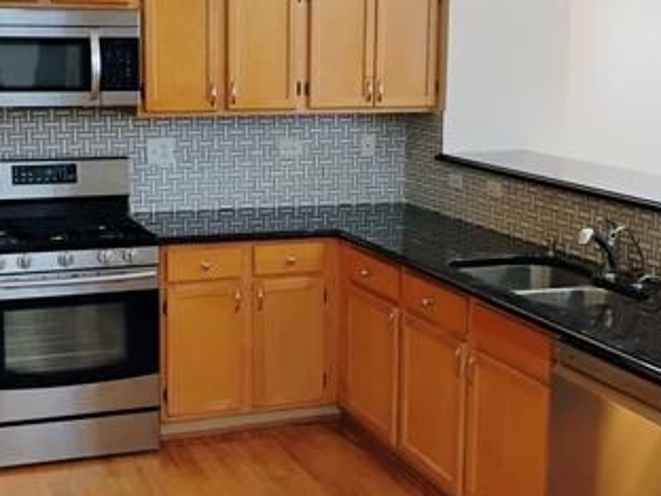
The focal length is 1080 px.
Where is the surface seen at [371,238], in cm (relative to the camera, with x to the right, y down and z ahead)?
(16, -4, 434)

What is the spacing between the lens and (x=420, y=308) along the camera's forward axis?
390cm

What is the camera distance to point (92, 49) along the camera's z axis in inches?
166

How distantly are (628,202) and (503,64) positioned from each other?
1.43m

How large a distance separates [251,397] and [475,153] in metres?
1.48

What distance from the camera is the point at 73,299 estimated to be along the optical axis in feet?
13.7

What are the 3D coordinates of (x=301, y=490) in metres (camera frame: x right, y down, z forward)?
(-0.11, 0.90, 4.06)

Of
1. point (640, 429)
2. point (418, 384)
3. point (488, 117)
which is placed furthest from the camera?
point (488, 117)

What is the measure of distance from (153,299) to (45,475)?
788 mm

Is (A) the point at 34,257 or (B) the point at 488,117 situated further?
(B) the point at 488,117

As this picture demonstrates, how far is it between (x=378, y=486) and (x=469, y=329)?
0.88 m

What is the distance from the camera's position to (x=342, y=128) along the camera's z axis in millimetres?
5127

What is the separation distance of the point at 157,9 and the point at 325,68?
0.78 meters

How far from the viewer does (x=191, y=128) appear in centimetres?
485

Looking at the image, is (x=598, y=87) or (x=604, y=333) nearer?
(x=604, y=333)

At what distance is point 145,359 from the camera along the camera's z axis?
433 centimetres

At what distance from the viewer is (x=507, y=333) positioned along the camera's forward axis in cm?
334

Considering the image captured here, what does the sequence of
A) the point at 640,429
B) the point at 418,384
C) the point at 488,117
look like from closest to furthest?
1. the point at 640,429
2. the point at 418,384
3. the point at 488,117

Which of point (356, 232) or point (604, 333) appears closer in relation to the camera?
point (604, 333)

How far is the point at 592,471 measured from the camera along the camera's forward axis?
9.67ft

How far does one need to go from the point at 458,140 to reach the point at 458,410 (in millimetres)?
1589

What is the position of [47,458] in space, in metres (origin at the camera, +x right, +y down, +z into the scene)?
(-1.11, 0.82, 4.21)

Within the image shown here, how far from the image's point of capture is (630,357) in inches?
109
